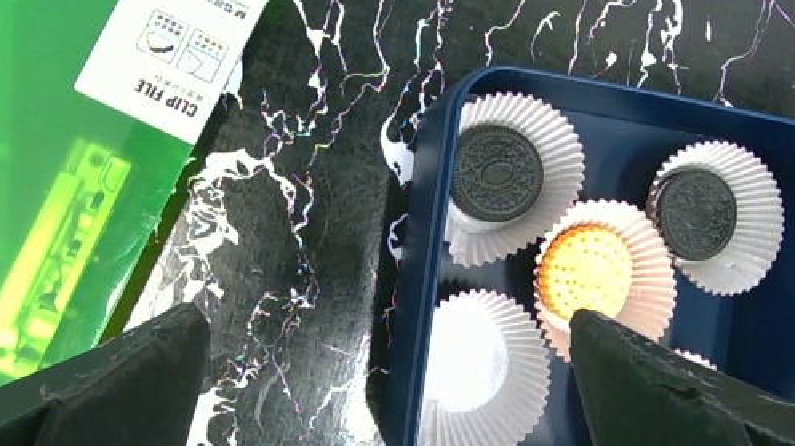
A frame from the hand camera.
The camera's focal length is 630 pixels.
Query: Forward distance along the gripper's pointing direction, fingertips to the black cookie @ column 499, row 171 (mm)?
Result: 133 mm.
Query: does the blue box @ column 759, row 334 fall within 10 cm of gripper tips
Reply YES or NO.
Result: NO.
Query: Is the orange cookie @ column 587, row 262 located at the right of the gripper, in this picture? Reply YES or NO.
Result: YES.
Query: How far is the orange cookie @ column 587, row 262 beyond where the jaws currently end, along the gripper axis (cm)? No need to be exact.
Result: 11 cm.
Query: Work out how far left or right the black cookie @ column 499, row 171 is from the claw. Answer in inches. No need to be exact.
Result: 2 in right.
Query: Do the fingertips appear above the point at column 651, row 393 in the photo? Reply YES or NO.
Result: YES.
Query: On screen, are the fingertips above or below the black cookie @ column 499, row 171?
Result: Below.
